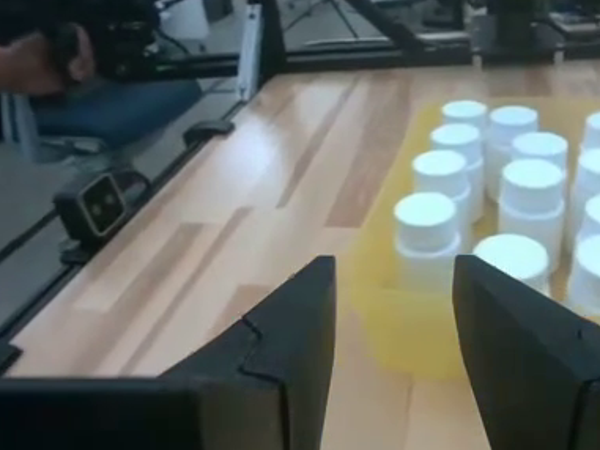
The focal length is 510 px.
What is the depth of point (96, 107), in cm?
171.5
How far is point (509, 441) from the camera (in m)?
0.079
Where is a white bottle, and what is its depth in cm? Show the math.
Position in the image: (427, 238)
Opposite edges: (395, 243), (460, 241)
Size in pixels = sqrt((460 - 395)**2 + (243 - 241)**2) = 65 px
Physical size ~ 3.8 cm
Distance = focal length * physical size / size in pixels = 510 * 3.8 / 65 = 29.8 cm
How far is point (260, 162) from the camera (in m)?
0.536
